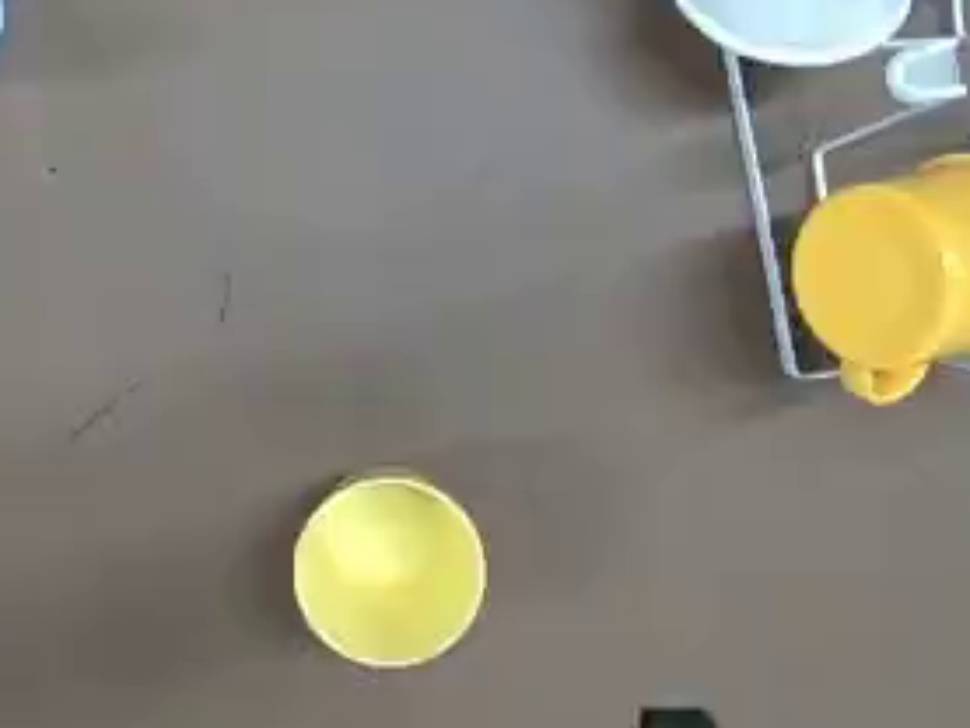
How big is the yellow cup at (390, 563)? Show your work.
Physical size: about 7.8 cm
Edge pixels: (390, 474), (390, 670)
Apparent size = 670 - 474 = 196 px
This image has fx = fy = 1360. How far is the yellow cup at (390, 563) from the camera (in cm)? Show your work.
Depth = focal length * physical size / apparent size = 1360 * 7.8 / 196 = 54.1 cm
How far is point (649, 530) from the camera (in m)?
0.619
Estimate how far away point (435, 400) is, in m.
0.619
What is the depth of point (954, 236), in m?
0.458
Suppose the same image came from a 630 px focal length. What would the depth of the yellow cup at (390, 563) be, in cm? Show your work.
Depth = focal length * physical size / apparent size = 630 * 7.8 / 196 = 25.1 cm
